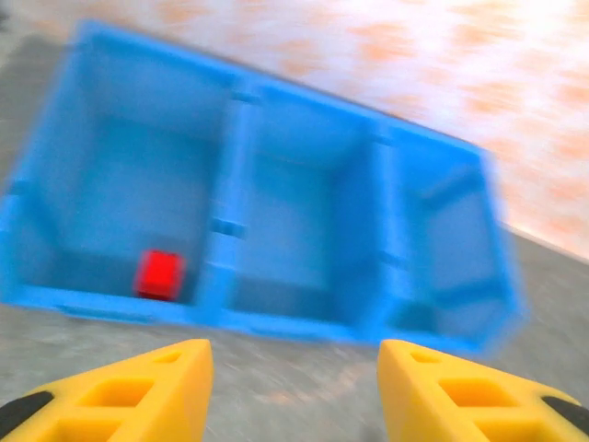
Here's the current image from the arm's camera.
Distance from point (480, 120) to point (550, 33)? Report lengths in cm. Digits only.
11.2
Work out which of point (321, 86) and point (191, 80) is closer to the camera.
point (191, 80)
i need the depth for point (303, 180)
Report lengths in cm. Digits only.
46.1
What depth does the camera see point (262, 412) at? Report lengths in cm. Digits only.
34.6
